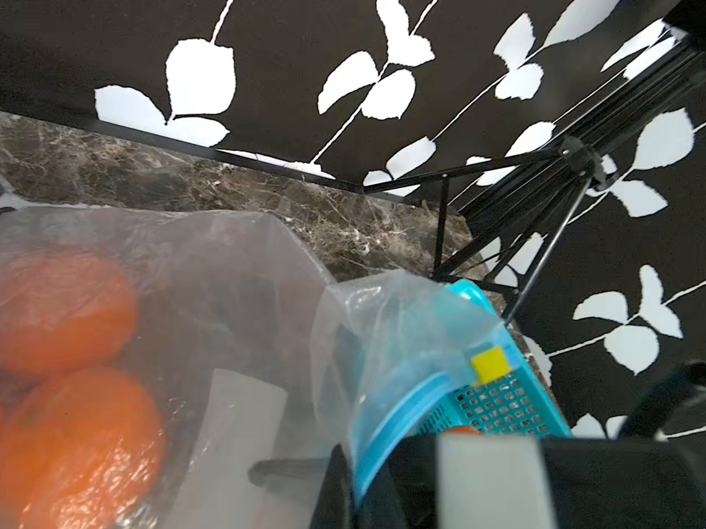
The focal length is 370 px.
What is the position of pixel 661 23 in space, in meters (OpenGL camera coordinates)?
(0.478, 0.350, -0.564)

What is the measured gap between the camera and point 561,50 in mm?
537

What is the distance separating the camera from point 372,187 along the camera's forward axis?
23.11 inches

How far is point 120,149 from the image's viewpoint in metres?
0.352

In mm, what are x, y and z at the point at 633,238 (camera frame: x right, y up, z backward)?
(510, 45, -678)

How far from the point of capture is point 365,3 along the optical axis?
37.4cm

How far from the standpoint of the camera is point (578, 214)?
738 mm

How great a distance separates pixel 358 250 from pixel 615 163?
54.5 centimetres

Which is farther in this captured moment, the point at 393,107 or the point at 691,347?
the point at 691,347

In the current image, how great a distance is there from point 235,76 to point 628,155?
704mm

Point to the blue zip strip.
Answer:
(402, 413)

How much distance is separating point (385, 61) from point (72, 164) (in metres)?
0.346

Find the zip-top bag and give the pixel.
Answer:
(231, 293)

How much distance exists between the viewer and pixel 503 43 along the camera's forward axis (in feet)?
1.597

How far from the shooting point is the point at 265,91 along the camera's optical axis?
1.382 feet

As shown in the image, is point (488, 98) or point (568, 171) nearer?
point (568, 171)

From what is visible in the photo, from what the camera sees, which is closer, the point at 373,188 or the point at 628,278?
the point at 373,188

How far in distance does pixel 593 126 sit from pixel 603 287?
0.288 metres

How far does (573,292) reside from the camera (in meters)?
0.741
